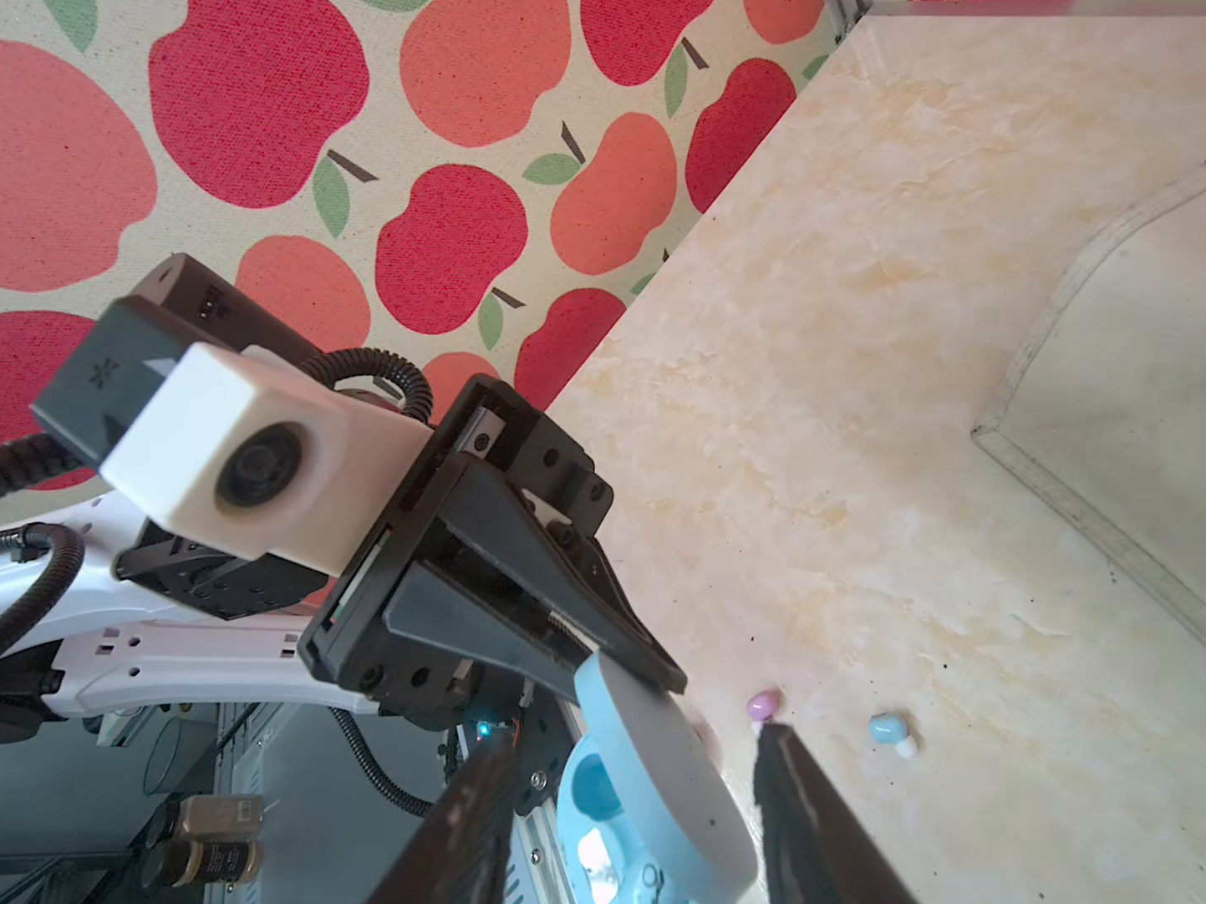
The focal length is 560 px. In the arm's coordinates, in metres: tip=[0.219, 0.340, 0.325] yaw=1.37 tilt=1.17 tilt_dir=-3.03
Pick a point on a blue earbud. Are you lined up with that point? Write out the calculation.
Blue earbud: pixel (889, 730)
Going straight down, the gripper lands at: (966, 832)
Error right in the picture ≈ -0.025 m
Error up in the picture ≈ 0.047 m
Picture right, in the arm's axes = (cos(yaw), sin(yaw)) = (cos(1.37), sin(1.37)) = (0.199, 0.980)
Picture up, in the arm's axes = (-sin(yaw), cos(yaw)) = (-0.980, 0.199)
Move = error right * picture right + error up * picture up = -0.025 * (0.199, 0.980) + 0.047 * (-0.980, 0.199) = (-0.051, -0.015) m
Goal = tip + move = (0.219, 0.340) + (-0.051, -0.015) = (0.168, 0.325) m
Distance to move = sqrt((-0.051)^2 + (-0.015)^2) = 0.053 m
Lined up (within 0.02 m)? 0.053 >= 0.02, so no
